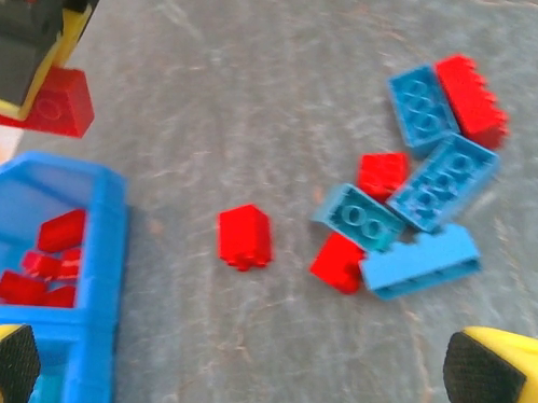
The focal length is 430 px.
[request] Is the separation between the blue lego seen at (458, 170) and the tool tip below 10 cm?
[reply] No.
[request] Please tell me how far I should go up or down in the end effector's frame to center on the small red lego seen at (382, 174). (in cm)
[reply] Down: 5 cm.
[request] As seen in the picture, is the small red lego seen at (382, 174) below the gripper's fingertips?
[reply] No.
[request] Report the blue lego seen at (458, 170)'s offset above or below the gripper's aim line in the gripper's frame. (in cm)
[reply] Down: 4 cm.
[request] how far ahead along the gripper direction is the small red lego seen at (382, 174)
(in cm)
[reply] 20 cm.
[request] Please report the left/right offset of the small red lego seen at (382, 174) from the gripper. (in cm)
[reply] Right: 10 cm.
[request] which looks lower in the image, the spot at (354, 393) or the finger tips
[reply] The spot at (354, 393).
